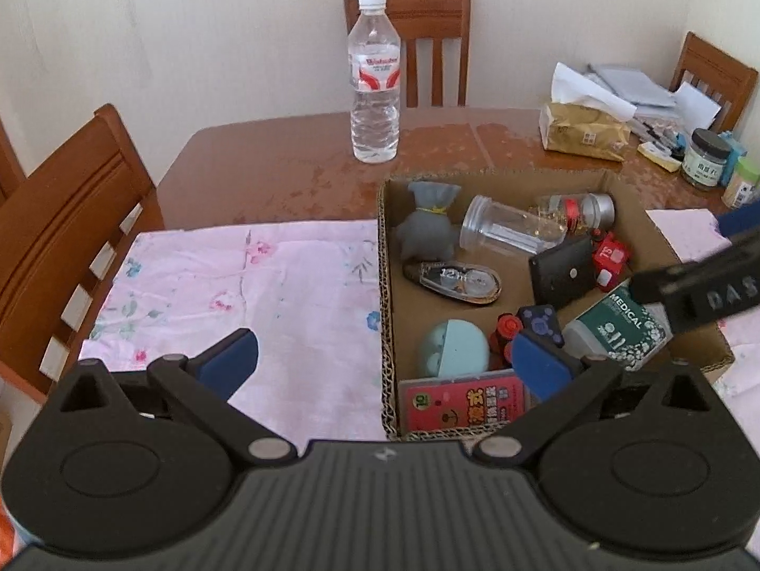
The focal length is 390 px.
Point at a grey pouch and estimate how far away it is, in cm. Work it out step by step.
Location: (426, 234)
Edges: (425, 260), (430, 181)
Size in pixels = √((430 - 425)² + (260 - 181)²) = 79 px
True size ≈ 6.9 cm
Depth = focal length × true size / size in pixels = 390 × 6.9 / 79 = 34.1 cm
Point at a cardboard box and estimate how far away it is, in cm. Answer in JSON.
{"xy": [411, 310], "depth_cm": 32.2}
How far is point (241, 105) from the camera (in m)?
1.26
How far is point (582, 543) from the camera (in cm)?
3.5
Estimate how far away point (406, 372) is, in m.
0.28
